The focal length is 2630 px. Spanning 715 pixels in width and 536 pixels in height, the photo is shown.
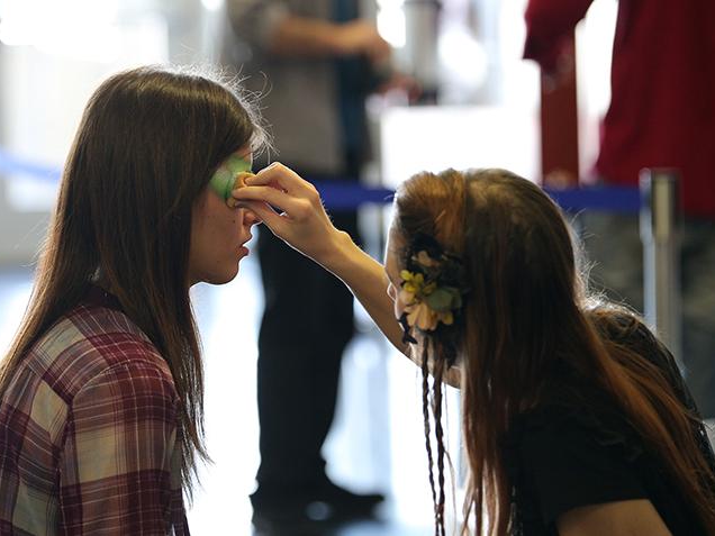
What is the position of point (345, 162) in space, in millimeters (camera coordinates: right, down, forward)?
(-31, -280, 6961)

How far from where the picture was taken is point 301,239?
3.93 metres

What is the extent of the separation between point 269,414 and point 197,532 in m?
0.53

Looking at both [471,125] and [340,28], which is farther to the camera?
[471,125]

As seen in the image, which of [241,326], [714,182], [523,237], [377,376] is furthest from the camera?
[241,326]

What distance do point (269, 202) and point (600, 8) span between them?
1096 centimetres

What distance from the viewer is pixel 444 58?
13.7 m

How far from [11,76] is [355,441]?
29.6 feet

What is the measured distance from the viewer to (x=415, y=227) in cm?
335

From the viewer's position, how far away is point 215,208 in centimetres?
360

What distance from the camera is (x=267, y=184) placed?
12.4ft

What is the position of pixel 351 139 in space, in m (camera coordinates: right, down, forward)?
(-0.02, -0.34, 6.99)

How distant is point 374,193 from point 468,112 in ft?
31.4

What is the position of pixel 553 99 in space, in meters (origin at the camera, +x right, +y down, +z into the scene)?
(0.87, -0.75, 11.68)

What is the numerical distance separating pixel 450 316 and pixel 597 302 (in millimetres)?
598

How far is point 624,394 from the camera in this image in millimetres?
3209

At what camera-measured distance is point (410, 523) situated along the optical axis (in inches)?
258

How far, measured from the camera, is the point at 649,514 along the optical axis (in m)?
3.10

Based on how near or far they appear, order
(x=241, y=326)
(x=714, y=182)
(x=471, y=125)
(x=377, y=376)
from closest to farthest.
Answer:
(x=714, y=182), (x=377, y=376), (x=241, y=326), (x=471, y=125)

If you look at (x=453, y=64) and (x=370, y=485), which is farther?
(x=453, y=64)

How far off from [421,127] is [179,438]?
12.5m

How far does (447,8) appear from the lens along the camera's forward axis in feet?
45.3

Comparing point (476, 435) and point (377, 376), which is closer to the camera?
point (476, 435)
